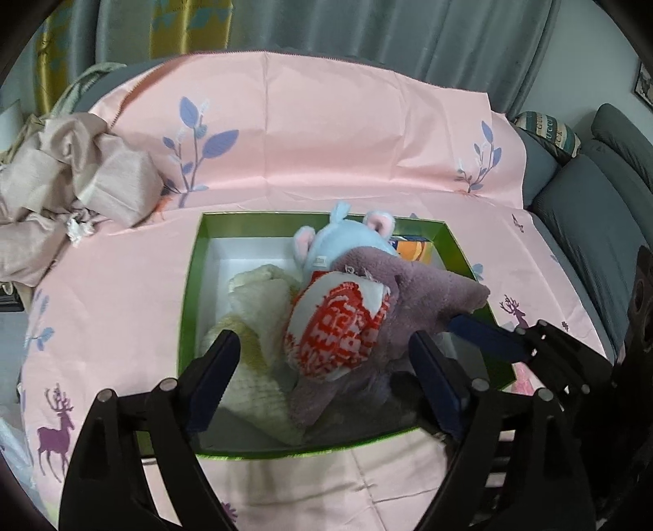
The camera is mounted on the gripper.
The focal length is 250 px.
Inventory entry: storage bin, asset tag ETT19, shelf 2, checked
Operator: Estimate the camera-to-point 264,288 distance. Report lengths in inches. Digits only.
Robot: 7.1
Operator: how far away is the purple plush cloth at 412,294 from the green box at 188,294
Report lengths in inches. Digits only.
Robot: 6.4
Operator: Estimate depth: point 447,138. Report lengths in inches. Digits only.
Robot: 16.9
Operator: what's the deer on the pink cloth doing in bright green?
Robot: It's purple, not green
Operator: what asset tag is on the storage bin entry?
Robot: The storage bin's asset tag is ETT19.
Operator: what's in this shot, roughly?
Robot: Black gripper jaws reach over an open box holding soft cloths, a plush-looking item and a red and white package, all on a pink patterned cloth.
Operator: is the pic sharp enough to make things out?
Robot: Yes, reasonably sharp
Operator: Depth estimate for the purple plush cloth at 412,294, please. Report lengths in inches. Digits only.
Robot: 6.5
